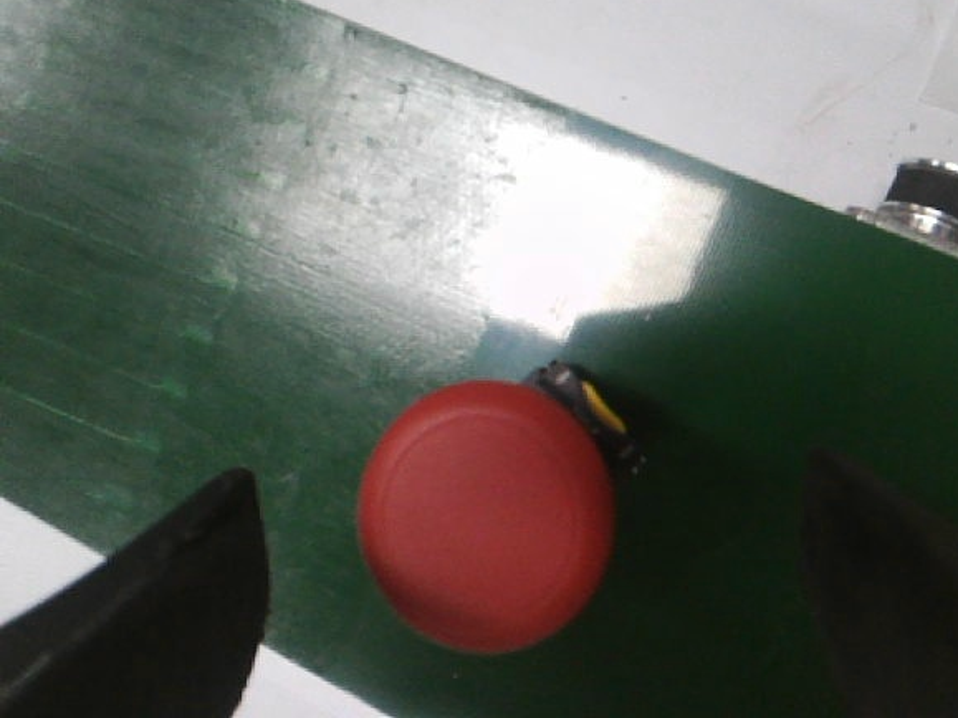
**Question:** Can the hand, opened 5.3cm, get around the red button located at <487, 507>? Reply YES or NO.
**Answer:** YES

